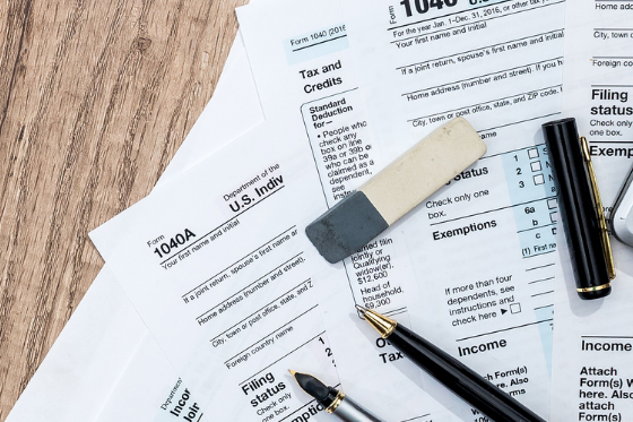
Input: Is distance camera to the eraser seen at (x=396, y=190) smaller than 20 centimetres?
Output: no
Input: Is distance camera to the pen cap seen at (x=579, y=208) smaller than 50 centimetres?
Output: yes
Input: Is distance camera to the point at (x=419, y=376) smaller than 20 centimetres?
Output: no
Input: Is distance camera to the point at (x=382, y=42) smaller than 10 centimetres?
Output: no
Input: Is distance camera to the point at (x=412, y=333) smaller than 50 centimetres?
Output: yes
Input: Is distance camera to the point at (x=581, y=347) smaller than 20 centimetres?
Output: no
